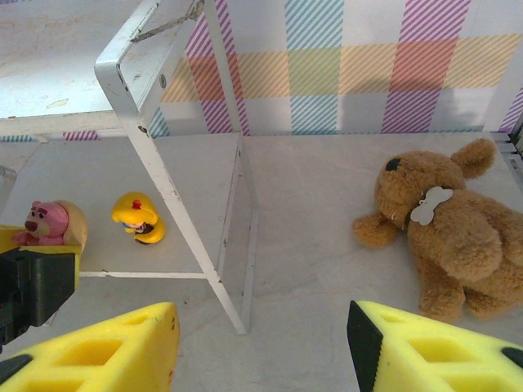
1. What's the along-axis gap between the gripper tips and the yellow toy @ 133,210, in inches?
Approx. 7.0 inches
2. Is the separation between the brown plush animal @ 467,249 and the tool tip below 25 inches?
Yes
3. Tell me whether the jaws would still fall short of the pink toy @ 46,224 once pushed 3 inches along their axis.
Yes
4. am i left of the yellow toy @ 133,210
No
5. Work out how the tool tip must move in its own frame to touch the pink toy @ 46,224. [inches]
7.5 inches left, then 2.9 inches down, then 6.9 inches forward
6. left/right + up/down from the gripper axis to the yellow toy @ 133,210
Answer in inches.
4.3 inches left, then 2.4 inches down
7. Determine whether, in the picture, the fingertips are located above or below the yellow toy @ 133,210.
Below
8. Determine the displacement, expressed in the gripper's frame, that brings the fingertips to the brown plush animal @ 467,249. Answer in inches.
7.8 inches right, then 4.2 inches down, then 7.2 inches forward
